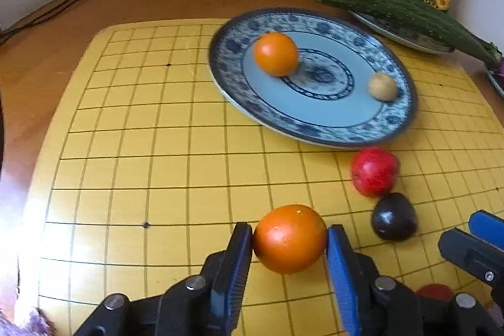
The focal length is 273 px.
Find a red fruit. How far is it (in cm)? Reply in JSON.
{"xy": [375, 170], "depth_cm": 14.7}
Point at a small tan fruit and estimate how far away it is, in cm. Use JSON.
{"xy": [382, 86], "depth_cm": 20.1}
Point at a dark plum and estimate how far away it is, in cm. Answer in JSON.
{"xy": [394, 217], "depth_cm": 13.9}
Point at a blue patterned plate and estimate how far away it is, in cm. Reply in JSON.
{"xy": [343, 128], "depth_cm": 18.7}
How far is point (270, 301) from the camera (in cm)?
12.3
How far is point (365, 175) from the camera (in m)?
0.149
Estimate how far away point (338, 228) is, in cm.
11.3
